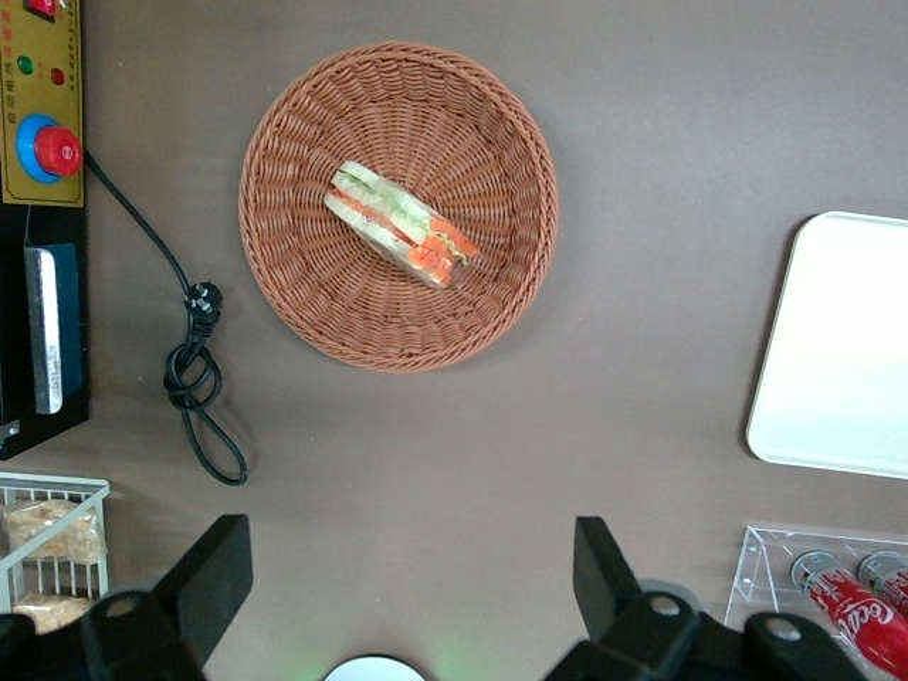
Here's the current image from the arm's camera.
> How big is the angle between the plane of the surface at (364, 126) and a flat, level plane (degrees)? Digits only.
3
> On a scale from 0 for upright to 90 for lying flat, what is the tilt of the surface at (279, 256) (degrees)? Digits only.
32
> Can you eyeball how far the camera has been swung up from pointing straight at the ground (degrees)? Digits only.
12
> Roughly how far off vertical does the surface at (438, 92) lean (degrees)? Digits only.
31
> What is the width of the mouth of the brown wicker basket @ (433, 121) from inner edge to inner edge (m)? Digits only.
0.27
